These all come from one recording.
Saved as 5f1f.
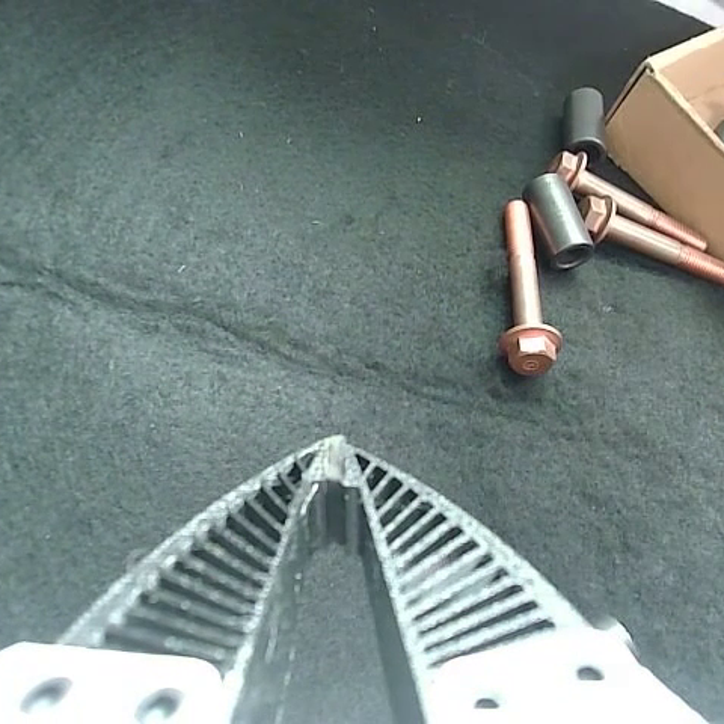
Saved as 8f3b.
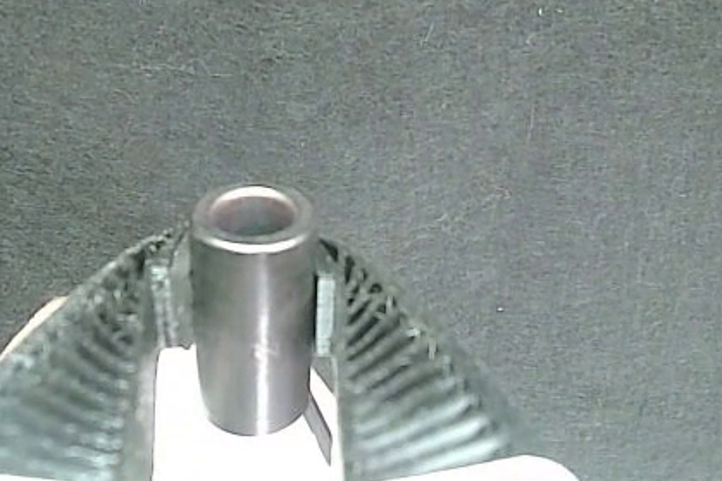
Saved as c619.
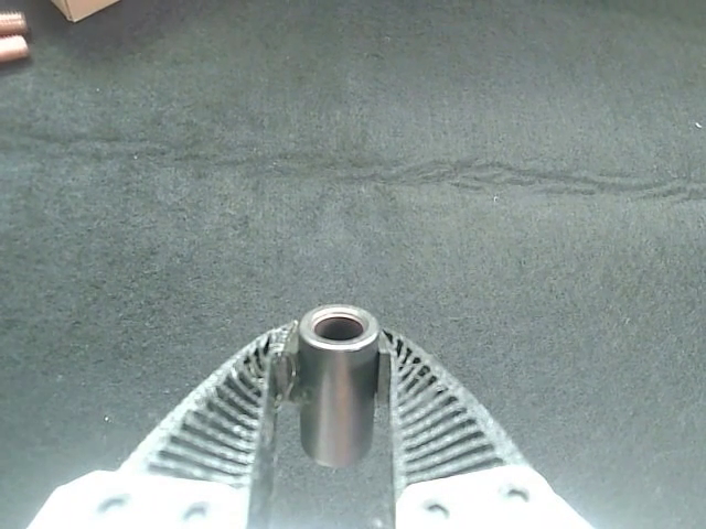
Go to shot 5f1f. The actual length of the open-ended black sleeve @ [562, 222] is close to 0.037 m.
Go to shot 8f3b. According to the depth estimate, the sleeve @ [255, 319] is 0.119 m from the camera.
